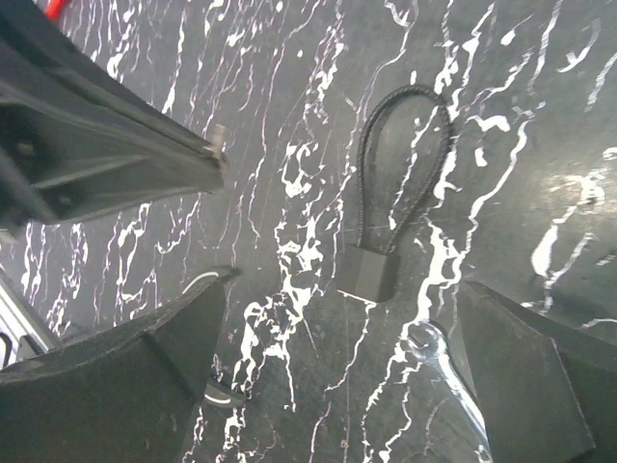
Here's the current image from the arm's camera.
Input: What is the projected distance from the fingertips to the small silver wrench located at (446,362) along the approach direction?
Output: about 0.02 m
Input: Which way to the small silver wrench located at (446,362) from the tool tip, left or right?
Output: right
